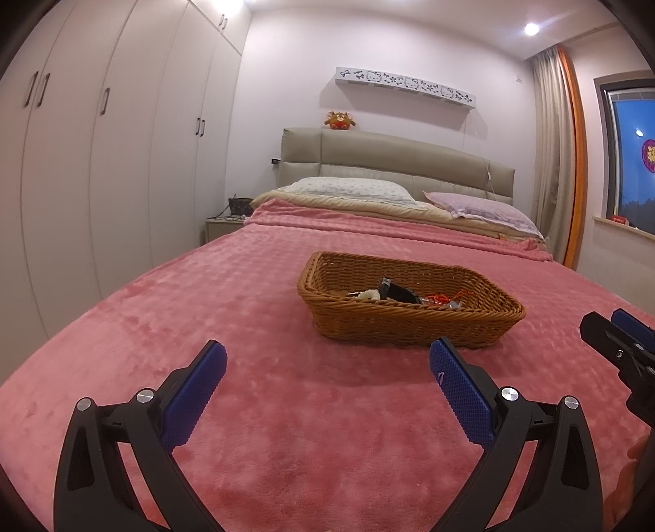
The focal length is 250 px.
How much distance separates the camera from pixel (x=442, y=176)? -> 1.67m.
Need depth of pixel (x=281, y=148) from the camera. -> 1.85m.
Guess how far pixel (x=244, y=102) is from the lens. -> 1.74m.
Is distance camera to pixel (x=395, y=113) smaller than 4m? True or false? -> True.
